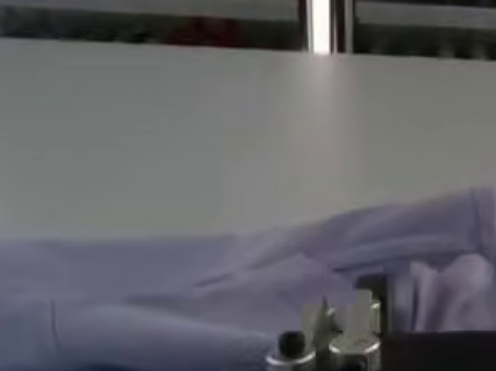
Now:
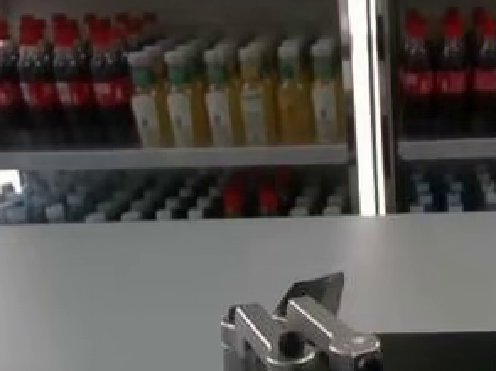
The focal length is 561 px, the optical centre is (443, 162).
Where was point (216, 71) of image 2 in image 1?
out of view
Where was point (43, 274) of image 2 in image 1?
out of view
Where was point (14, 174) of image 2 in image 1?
out of view
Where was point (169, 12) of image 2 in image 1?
out of view
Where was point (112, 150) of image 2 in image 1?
out of view
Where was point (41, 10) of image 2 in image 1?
out of view
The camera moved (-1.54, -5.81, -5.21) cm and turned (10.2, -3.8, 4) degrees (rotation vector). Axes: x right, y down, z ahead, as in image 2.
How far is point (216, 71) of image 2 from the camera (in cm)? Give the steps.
Same point in image 1: out of view, so can't triangulate
Depth by eye ≈ 110.9 cm
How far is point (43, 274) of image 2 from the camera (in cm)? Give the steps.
Same point in image 1: out of view, so can't triangulate
Depth by eye ≈ 51.1 cm
